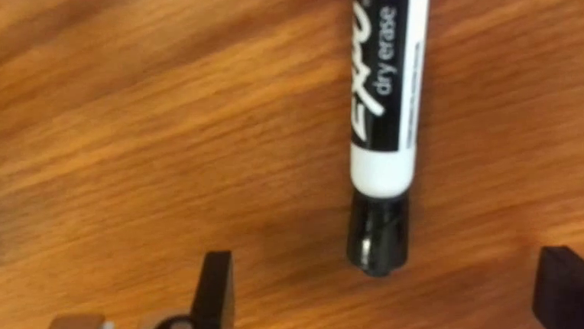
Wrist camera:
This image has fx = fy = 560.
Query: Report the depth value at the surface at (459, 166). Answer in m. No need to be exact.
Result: The camera is 0.17 m from the surface at (459, 166).
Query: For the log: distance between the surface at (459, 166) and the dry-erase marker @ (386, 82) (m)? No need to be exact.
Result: The distance is about 0.04 m.
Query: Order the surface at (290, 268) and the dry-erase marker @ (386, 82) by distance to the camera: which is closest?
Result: The dry-erase marker @ (386, 82) is closer to the camera.
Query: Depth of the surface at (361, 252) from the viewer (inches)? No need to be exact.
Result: Roughly 7 in.
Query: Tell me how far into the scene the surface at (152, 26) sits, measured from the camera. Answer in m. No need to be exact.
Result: 0.16 m.
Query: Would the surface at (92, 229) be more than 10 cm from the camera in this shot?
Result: Yes.
